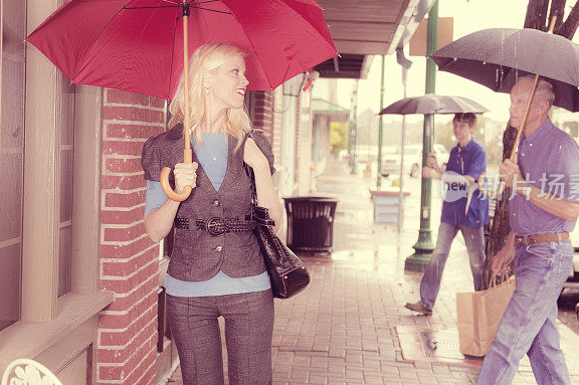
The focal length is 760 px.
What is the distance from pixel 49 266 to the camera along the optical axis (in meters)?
3.45

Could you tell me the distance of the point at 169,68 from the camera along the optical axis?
3.40 meters

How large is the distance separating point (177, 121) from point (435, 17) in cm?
869

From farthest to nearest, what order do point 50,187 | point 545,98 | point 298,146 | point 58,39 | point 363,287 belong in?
point 298,146
point 363,287
point 545,98
point 50,187
point 58,39

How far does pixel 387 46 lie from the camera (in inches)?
438

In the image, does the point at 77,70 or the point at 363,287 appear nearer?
the point at 77,70

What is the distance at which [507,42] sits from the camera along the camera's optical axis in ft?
13.8

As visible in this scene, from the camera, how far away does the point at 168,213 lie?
294cm

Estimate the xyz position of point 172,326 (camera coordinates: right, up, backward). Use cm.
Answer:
(-48, -55, -312)

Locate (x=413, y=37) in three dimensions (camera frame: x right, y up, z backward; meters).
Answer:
(1.92, 2.39, -11.76)

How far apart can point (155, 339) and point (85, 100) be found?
172 centimetres

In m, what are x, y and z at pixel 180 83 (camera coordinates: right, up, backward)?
(-0.45, 0.44, -3.08)

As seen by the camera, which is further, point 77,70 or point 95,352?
point 95,352

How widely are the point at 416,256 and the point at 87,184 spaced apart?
8.01m

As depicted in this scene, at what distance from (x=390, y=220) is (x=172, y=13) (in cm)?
1526

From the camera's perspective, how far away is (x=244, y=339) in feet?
10.1

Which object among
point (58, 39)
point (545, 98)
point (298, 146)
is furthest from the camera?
point (298, 146)

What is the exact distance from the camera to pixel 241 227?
303cm

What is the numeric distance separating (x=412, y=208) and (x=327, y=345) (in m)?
19.3

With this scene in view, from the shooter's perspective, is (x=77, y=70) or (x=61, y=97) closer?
(x=77, y=70)

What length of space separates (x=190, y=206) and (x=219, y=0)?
0.88 meters

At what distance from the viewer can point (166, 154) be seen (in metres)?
3.02

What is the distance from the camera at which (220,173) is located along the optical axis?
9.92ft
